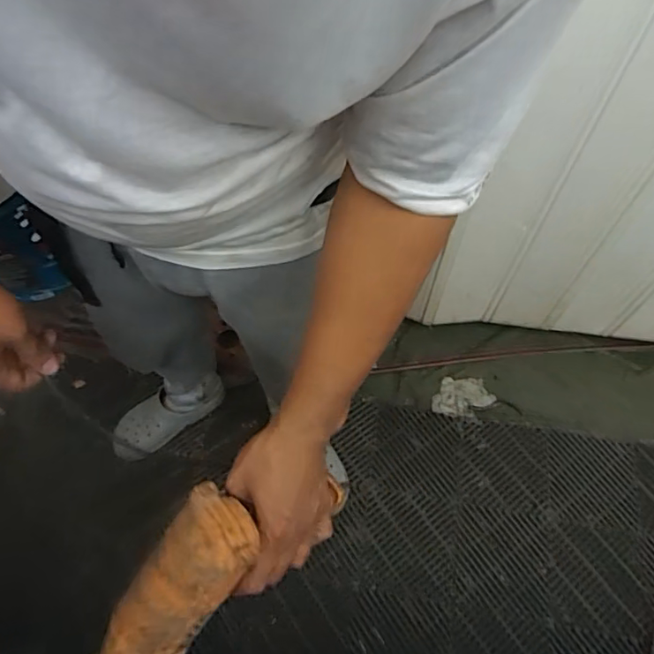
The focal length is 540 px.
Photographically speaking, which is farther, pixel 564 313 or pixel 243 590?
pixel 564 313

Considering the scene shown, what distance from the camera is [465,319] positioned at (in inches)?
52.34

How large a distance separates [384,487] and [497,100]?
107.6cm

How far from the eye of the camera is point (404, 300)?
40.2cm

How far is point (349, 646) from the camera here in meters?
1.100

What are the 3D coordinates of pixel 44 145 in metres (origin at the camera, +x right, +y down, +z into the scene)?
(-0.167, -0.108, 0.312)

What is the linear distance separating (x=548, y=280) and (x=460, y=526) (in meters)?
0.573

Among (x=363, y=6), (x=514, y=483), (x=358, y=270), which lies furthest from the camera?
(x=514, y=483)

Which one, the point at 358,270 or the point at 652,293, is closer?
the point at 358,270

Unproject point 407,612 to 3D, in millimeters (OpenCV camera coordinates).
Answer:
(165, 579, 1127)

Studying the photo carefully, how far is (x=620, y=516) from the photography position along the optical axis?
1.201 m

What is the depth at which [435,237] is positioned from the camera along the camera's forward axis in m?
0.372

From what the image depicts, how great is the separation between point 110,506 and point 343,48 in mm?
1271

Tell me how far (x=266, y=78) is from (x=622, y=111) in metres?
0.727

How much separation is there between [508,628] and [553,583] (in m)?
0.135

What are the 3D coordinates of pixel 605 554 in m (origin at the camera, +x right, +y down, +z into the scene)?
(0.596, 0.482, 1.167)

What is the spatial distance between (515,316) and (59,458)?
3.644 feet

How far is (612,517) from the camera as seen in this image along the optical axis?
3.935 feet

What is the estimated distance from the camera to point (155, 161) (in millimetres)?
315

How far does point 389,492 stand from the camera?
1.233 metres

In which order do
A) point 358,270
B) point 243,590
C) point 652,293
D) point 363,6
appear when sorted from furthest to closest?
point 652,293, point 243,590, point 358,270, point 363,6

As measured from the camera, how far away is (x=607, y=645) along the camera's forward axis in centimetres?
109.5
